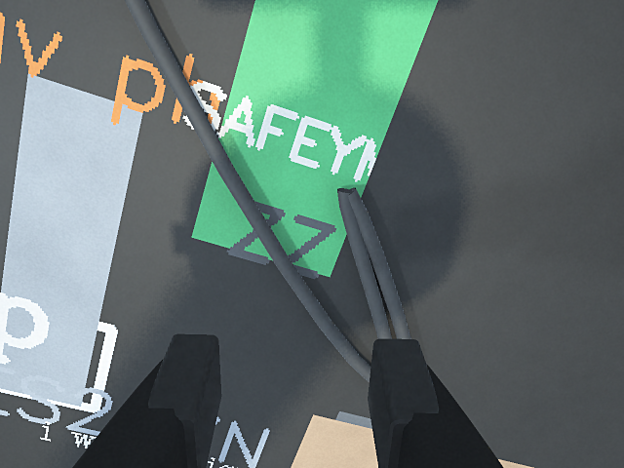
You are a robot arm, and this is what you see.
(1) From this vantage point, how far off is the spot at pixel (278,66)? Roughly is fine.
Solution: 140 millimetres
(2) Work out how far the spot at pixel (34,134) is from the camera's viewpoint. Roughly is fine.
Solution: 144 millimetres
(3) Tell me the distance from the viewpoint to the spot at pixel (596,278). Roughly is fine.
Solution: 170 millimetres
(4) Is the spot at pixel (243,321) more than 79 millimetres from where the picture was taken?
Solution: yes
(5) Could you estimate how far the spot at pixel (326,238) is from the camera? Roughly is fine.
Solution: 160 millimetres
(6) From this vantage point, how far off is the spot at pixel (473,416)? Roughly is fine.
Solution: 190 millimetres
(7) How far from the camera would you say the spot at pixel (52,418) is? Roughly is fine.
Solution: 183 millimetres
